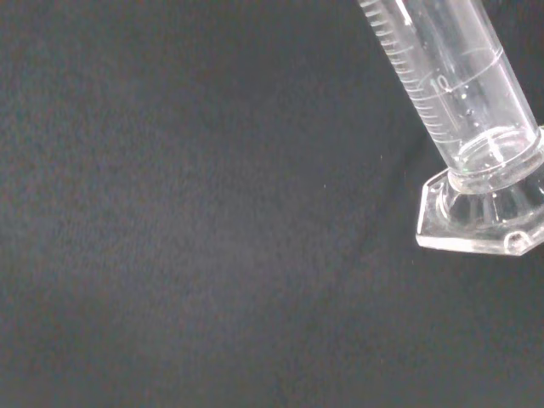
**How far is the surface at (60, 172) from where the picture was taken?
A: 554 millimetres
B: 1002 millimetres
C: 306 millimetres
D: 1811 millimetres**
C

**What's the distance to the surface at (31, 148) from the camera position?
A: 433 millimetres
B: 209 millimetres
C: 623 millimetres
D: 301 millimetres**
D

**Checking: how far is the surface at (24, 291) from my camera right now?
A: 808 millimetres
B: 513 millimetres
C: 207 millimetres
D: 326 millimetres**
D

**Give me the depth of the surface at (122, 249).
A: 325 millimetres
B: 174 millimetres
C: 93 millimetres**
A

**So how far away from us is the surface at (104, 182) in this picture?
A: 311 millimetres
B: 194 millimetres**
A

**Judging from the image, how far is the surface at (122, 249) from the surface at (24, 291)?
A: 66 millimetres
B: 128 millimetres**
A

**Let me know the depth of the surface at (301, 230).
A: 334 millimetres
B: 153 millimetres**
A

